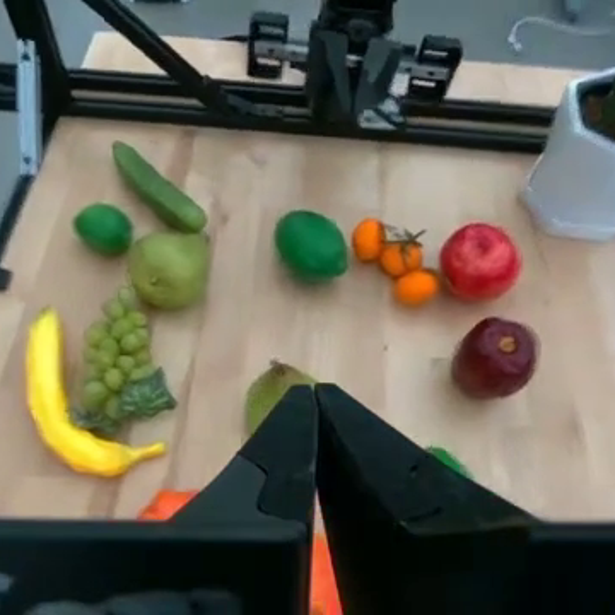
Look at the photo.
To fit around the large red apple at (480, 257), the fingers should spread 7.0 centimetres.
As the crow flies, the glossy dark red apple at (496, 357) to the large red apple at (480, 257) is 11.2 centimetres.
